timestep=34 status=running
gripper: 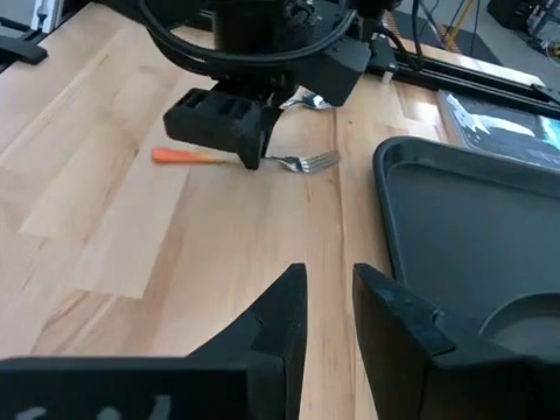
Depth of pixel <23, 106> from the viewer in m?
0.343 m
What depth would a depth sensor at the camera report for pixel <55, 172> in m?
0.299 m
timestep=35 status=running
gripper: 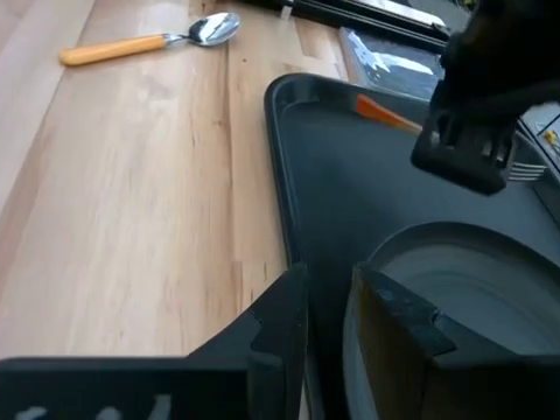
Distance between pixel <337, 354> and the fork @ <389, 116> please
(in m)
0.285 m
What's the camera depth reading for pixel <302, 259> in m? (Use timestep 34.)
0.289 m
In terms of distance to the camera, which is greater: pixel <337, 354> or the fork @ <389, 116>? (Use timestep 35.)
the fork @ <389, 116>
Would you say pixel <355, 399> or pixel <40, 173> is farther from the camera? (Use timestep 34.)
pixel <40, 173>
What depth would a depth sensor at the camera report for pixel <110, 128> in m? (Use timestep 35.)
0.294 m
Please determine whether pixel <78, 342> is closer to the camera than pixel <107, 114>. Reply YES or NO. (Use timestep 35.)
YES
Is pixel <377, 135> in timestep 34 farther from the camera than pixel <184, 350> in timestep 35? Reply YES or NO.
YES
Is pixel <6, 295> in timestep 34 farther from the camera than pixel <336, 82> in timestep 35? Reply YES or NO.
NO
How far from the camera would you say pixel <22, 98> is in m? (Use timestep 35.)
0.288 m
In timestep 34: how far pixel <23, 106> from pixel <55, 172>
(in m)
0.092 m
